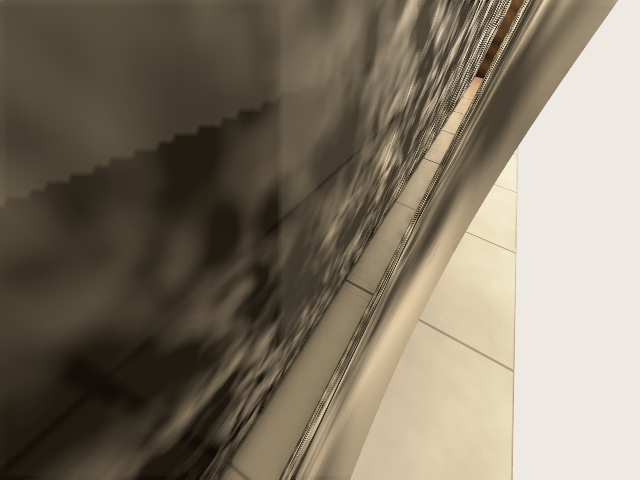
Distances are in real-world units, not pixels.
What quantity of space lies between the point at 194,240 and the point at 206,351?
70 mm

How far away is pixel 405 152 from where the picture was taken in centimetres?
43.3

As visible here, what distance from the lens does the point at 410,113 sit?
1.029 ft

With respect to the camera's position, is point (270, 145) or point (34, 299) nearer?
point (34, 299)

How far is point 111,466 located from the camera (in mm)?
99

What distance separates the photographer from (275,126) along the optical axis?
3.68 inches

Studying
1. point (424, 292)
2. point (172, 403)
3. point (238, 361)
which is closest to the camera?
point (424, 292)

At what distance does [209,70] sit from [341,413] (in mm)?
75

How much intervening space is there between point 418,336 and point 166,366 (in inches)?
16.01

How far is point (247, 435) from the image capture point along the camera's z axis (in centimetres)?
30.9

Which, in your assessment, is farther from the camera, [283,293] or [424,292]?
[283,293]

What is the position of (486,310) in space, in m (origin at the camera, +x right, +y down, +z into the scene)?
(0.306, 0.130, 0.478)

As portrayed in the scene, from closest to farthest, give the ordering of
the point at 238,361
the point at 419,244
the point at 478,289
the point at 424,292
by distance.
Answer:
the point at 424,292 < the point at 419,244 < the point at 238,361 < the point at 478,289

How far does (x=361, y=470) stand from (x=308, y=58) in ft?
1.296

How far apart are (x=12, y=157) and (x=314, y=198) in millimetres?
129

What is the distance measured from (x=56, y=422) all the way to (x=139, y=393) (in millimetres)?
27

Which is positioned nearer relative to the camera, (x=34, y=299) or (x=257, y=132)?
(x=34, y=299)

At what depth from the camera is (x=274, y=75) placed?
0.267ft

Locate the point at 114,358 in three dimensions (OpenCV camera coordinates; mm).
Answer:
(-60, 35, 76)

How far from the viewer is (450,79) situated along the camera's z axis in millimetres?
535

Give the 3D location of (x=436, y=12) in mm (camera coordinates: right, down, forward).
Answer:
(95, -186, 213)

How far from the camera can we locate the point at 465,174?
0.034 meters

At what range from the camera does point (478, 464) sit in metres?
0.319
